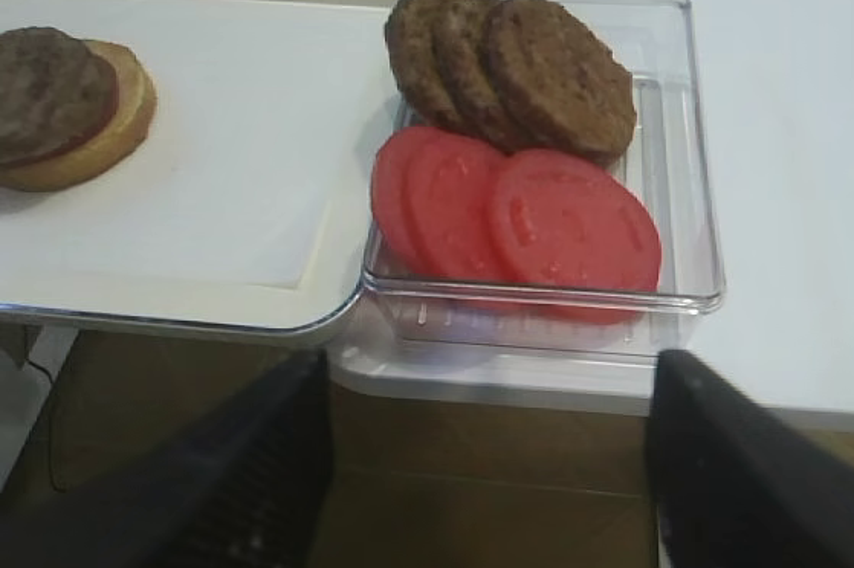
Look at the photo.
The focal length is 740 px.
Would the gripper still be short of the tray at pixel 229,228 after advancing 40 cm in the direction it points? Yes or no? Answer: no
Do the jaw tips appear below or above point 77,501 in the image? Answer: above
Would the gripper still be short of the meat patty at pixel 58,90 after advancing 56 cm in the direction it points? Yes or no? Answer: no
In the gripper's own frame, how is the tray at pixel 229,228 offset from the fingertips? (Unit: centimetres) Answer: 12.1 cm to the left; 5.1 cm down; 22.5 cm forward
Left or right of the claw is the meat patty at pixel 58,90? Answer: left
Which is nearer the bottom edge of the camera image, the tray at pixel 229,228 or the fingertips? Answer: the fingertips
